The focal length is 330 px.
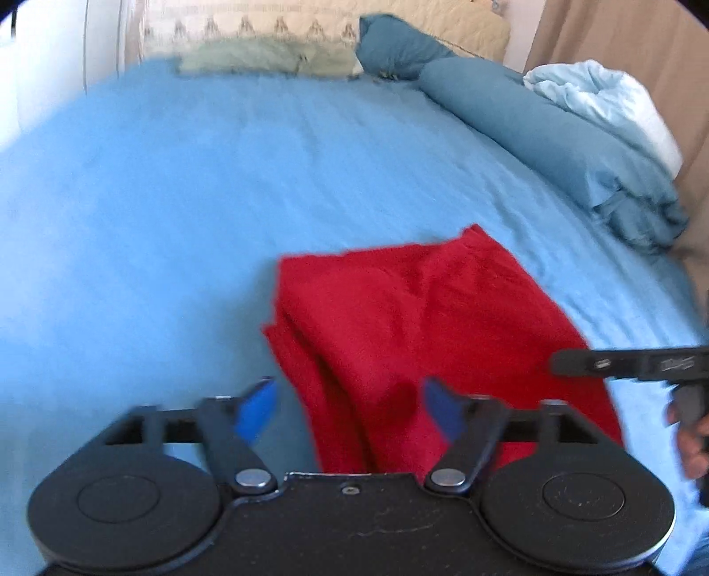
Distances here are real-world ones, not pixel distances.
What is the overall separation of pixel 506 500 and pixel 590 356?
0.20 metres

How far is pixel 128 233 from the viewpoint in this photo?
0.24 metres

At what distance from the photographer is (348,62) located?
931mm

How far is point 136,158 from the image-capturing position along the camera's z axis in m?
0.34

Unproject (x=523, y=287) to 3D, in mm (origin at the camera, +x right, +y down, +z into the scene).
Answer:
(136, -15, 238)

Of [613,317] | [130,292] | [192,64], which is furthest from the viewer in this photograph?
[192,64]

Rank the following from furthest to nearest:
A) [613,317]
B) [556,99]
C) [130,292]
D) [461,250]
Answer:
[556,99] > [613,317] > [461,250] > [130,292]

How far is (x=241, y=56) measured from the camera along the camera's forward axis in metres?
0.84

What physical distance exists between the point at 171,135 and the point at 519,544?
1.874ft

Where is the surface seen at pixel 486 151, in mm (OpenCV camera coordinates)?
(283, -327, 600)

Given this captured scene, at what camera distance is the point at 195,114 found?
19.19 inches

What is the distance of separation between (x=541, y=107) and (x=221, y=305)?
78.5cm

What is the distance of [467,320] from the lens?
0.710 feet

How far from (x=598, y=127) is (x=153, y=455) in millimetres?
854

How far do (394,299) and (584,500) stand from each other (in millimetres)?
172

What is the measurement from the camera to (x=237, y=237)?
0.27m

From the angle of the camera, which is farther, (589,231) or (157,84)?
(157,84)

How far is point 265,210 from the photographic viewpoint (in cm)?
30.5

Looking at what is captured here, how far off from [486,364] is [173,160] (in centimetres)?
42.3

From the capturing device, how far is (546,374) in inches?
7.76

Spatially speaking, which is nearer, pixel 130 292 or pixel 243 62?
pixel 130 292

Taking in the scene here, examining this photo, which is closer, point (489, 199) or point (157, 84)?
point (489, 199)

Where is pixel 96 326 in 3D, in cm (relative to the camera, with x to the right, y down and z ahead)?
(-17.8, 1.4, 17.9)
